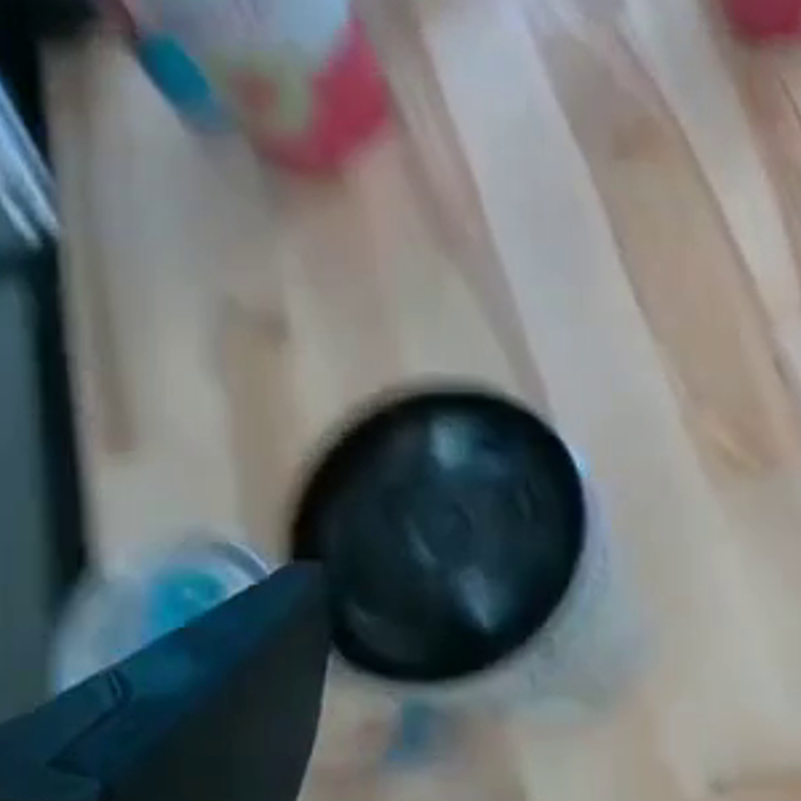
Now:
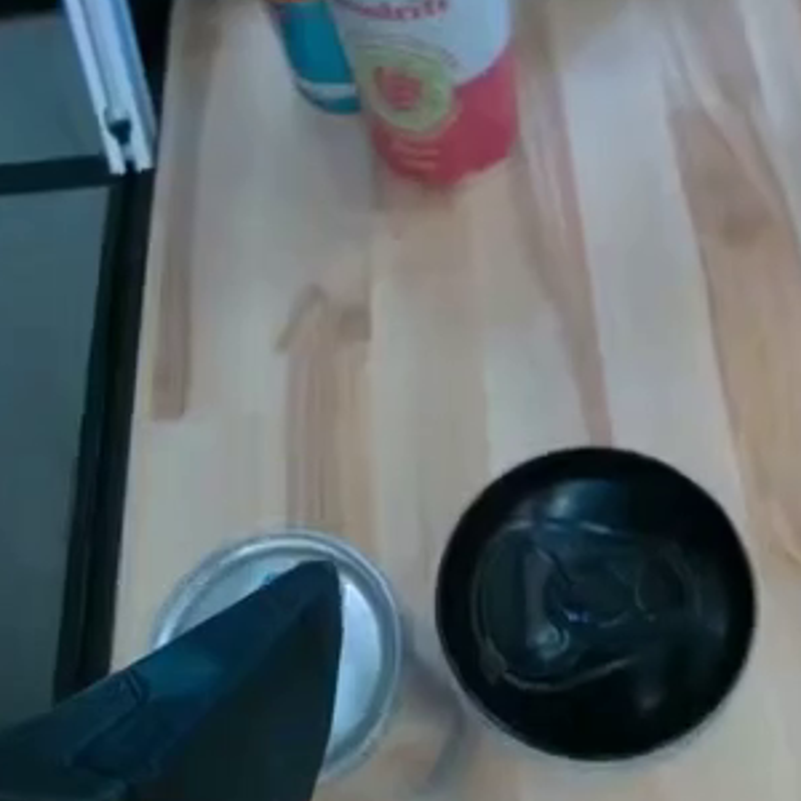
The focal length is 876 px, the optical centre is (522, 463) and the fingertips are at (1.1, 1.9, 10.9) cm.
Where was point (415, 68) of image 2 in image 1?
[264, 68]
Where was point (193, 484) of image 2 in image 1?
[160, 517]
